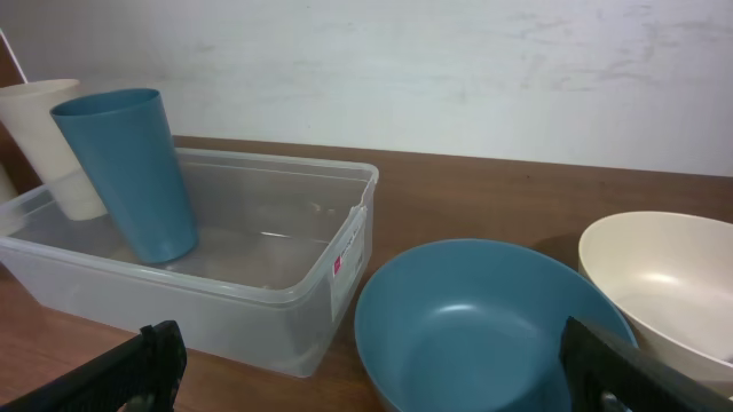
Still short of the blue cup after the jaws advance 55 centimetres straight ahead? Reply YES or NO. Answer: NO.
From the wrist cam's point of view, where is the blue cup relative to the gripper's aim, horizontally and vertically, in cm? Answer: Left: 21.5 centimetres / up: 0.3 centimetres.
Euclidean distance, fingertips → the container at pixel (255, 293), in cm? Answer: 14.7 centimetres.
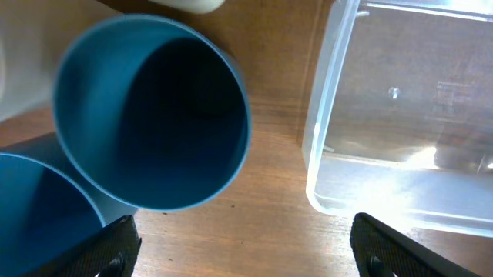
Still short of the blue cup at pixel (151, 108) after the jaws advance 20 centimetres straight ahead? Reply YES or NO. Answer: NO.
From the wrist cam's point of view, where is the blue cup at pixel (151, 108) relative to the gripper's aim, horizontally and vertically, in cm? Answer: Left: 7.6 centimetres / up: 0.6 centimetres.
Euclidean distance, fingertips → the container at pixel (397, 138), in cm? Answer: 25.3 centimetres.
